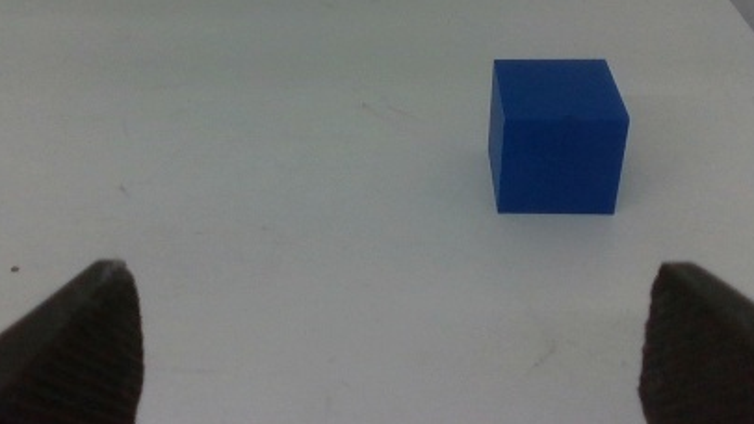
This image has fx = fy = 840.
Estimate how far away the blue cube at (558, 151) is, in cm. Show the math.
Real size ≈ 6.9 cm
Edge pixels: (557, 212), (560, 59)
Size in pixels = sqrt((560 - 557)^2 + (212 - 59)^2) = 153 px
Depth = focal length * real size / size in pixels = 840 * 6.9 / 153 = 37.9 cm
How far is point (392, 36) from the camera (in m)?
0.520
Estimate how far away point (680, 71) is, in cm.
48.1
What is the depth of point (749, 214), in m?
0.374
